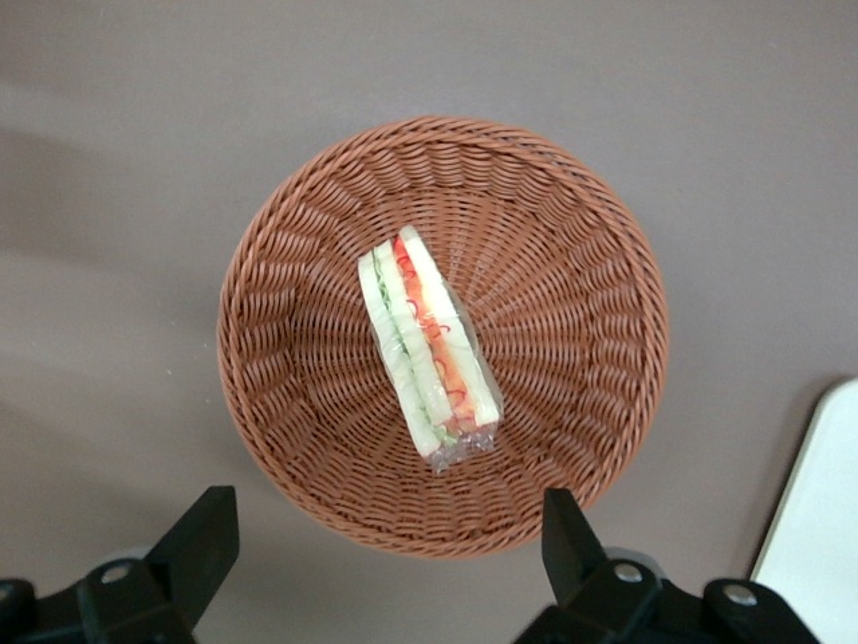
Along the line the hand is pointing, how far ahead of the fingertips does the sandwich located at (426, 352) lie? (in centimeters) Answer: 12.9
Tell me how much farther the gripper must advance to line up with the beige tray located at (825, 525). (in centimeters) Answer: 22.7
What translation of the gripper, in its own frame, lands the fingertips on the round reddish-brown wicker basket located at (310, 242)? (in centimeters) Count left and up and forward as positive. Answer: 7.0, 7.9, 20.5
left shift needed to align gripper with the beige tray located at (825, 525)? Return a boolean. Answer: False
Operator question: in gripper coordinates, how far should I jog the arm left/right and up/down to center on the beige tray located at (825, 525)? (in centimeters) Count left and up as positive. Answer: -32.7, -14.4
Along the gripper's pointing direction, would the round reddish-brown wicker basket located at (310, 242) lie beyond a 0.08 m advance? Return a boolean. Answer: True
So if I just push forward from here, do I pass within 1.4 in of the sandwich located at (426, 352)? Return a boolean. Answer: True
